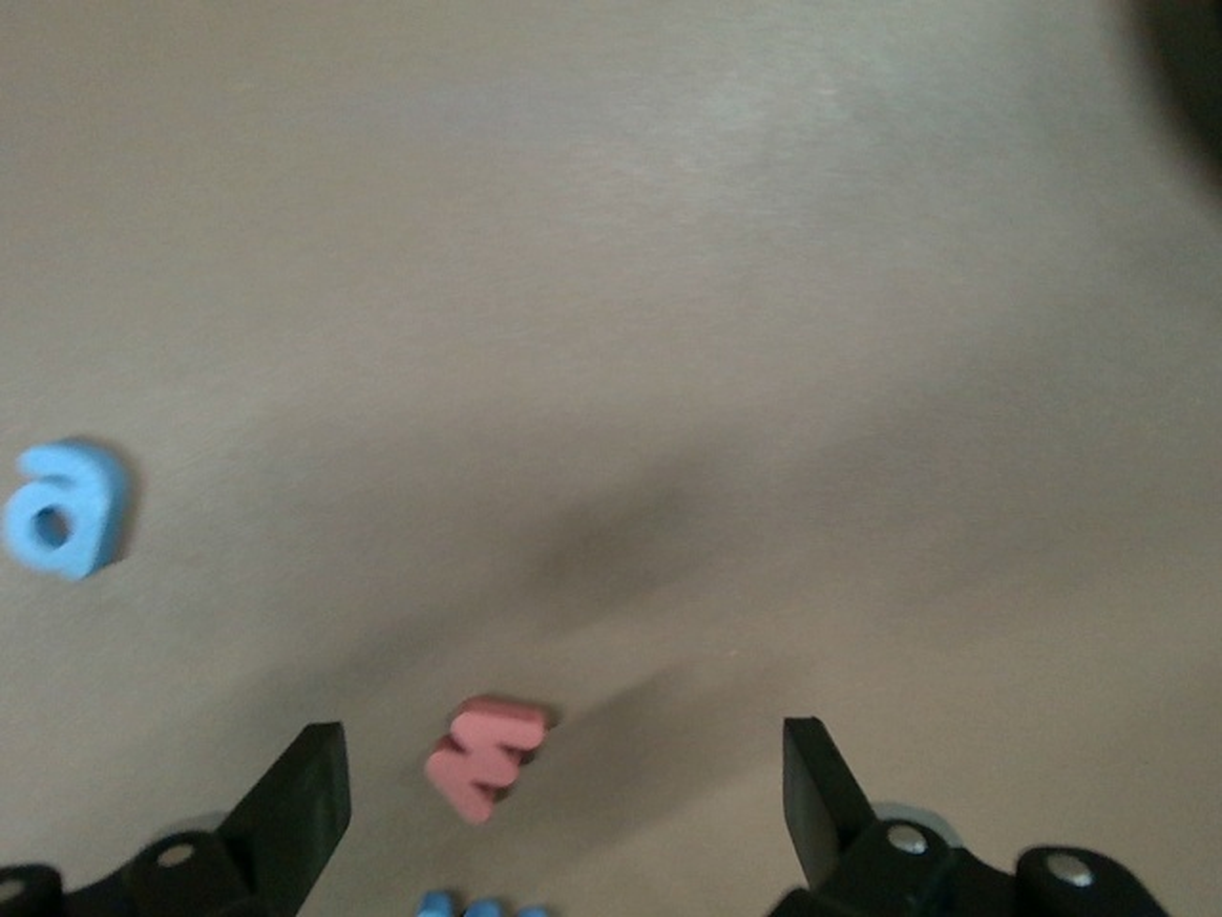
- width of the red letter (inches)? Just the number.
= 0.9
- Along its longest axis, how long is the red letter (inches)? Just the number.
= 1.4
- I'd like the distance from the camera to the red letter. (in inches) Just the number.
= 8.2
